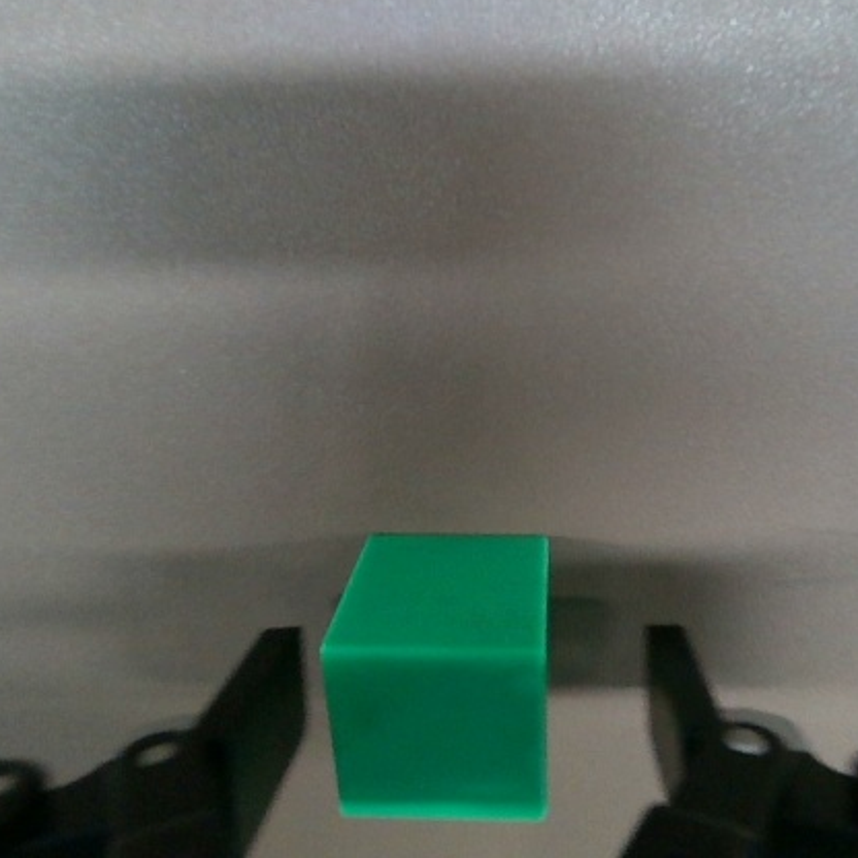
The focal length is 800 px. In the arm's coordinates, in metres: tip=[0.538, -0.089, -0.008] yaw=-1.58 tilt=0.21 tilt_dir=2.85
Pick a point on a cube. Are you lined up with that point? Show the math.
Cube: at (438, 675)
Where the gripper would land: (474, 656)
Offset right in the image ≈ -0.002 m
Offset up in the image ≈ 0.022 m (measured in the arm's xy plane; from this camera angle, the point appears below the landing spot)
Image right, in the arm's axes = (cos(yaw), sin(yaw)) = (cos(-1.58), sin(-1.58)) = (-0.009, -1.000)
Image up, in the arm's axes = (-sin(yaw), cos(yaw)) = (1.000, -0.009)
Move = offset right · image right + offset up · image up = -0.002 · (-0.009, -1.000) + 0.022 · (1.000, -0.009) = (0.022, 0.002) m
New position = tip + move = (0.538, -0.089) + (0.022, 0.002) = (0.560, -0.087) m
Length of the move = √(0.022² + 0.002²) = 0.022 m
Lined up (within 0.02 m)? 0.022 ≥ 0.02, so no
